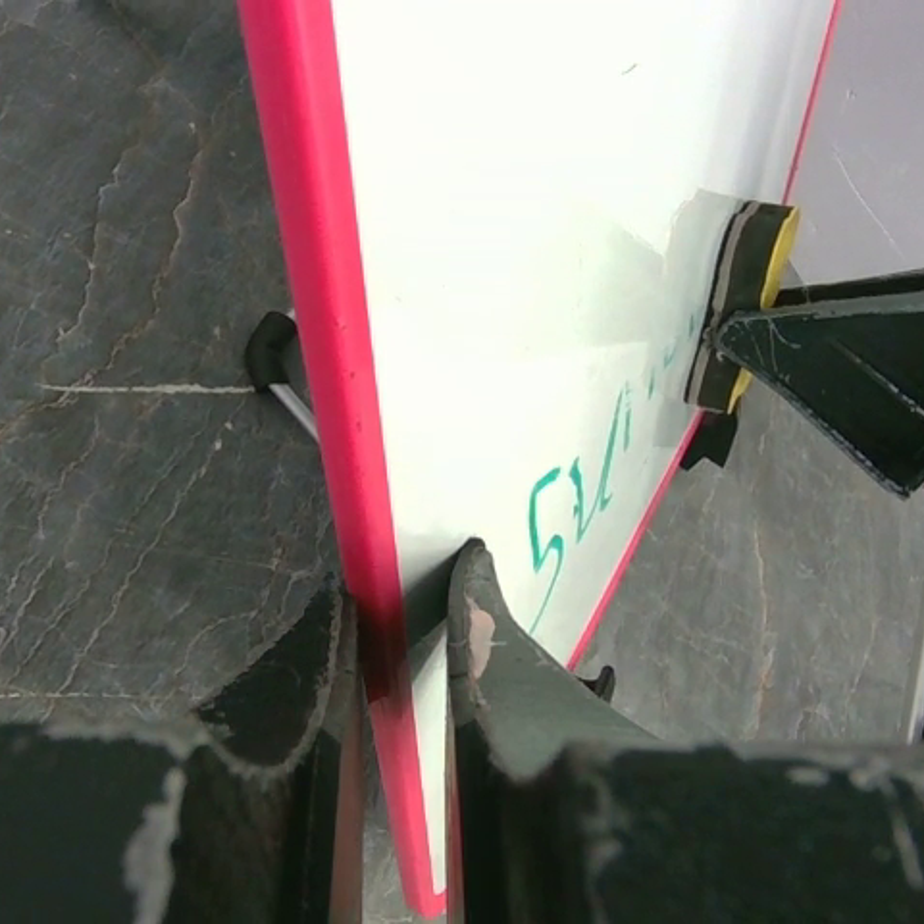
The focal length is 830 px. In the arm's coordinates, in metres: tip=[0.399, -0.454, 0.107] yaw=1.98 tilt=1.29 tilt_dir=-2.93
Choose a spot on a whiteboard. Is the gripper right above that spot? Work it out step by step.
Whiteboard: at (518, 145)
Where the gripper would land: (201, 634)
Offset right in the image ≈ -0.018 m (measured parallel to the ground, though from here the point appears right of the landing spot)
Offset up in the image ≈ 0.047 m
Image right, in the arm's axes = (cos(yaw), sin(yaw)) = (cos(1.98), sin(1.98)) = (-0.398, 0.917)
Image up, in the arm's axes = (-sin(yaw), cos(yaw)) = (-0.917, -0.398)
Move = offset right × image right + offset up × image up = -0.018 × (-0.398, 0.917) + 0.047 × (-0.917, -0.398) = (-0.036, -0.035) m
Target = tip + move = (0.399, -0.454) + (-0.036, -0.035) = (0.363, -0.489) m
Distance to move = √((-0.036)² + (-0.035)²) = 0.050 m
Lined up (within 0.02 m)? 0.050 ≥ 0.02, so no
